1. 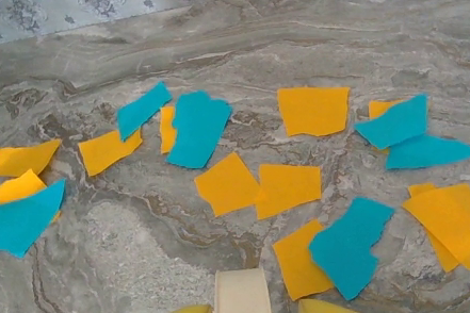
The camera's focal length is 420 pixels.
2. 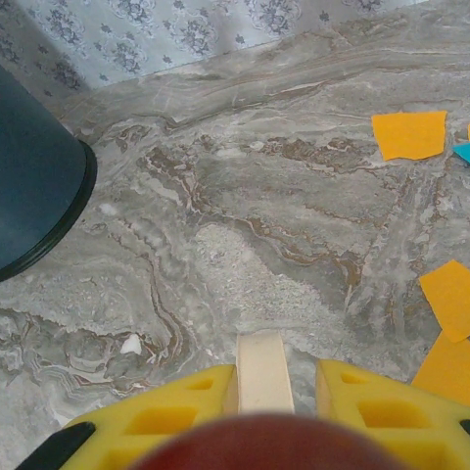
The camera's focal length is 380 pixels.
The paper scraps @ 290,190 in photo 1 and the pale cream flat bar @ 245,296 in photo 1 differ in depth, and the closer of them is the pale cream flat bar.
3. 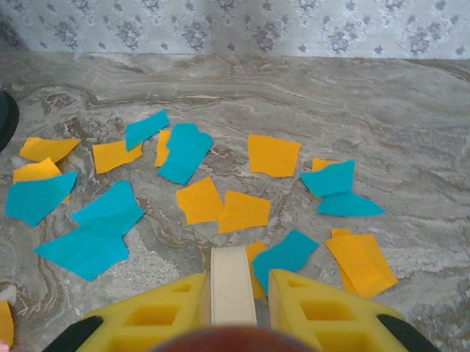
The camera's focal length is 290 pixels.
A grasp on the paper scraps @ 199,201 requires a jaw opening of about 1.6 inches.
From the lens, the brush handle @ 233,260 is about 4.1 inches away.
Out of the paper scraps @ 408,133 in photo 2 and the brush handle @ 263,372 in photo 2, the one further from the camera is the paper scraps.
